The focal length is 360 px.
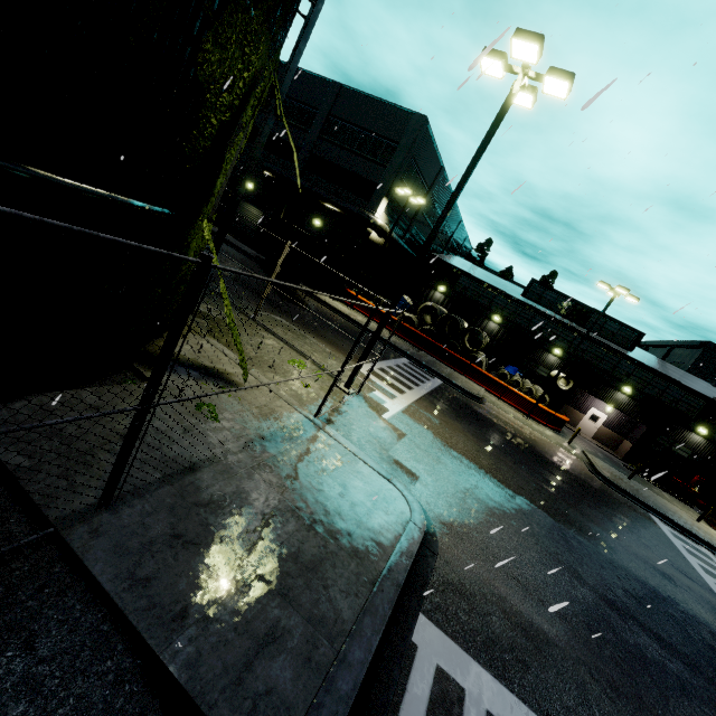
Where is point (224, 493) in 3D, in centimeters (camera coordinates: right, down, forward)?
(-185, 188, 495)

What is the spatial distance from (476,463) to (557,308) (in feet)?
94.7

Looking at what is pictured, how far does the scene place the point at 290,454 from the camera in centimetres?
656

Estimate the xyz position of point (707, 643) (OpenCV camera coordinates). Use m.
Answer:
(8.57, 7.01, 8.77)

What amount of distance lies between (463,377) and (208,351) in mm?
20974

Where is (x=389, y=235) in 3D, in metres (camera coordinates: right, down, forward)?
(2.49, -9.58, 28.00)

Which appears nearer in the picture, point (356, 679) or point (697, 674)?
point (356, 679)

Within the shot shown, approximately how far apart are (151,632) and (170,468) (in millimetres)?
1835

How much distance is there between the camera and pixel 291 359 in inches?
435

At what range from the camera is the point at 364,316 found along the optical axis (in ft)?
98.8

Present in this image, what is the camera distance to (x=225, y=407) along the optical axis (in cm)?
687

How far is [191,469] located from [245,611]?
6.83 feet

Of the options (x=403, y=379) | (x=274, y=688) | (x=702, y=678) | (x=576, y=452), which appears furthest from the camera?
(x=576, y=452)

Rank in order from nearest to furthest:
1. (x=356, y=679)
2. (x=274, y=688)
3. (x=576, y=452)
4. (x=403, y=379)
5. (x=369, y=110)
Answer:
(x=274, y=688), (x=356, y=679), (x=403, y=379), (x=576, y=452), (x=369, y=110)

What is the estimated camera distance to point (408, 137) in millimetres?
26859

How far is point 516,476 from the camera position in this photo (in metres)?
12.9

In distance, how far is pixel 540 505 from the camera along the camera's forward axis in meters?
11.5

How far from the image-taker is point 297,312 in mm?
18812

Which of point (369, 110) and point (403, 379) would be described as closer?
point (403, 379)

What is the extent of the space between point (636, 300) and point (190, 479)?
86.6 feet

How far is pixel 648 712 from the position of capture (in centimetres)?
569

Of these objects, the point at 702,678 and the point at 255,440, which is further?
the point at 702,678

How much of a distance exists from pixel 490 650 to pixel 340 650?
109 inches
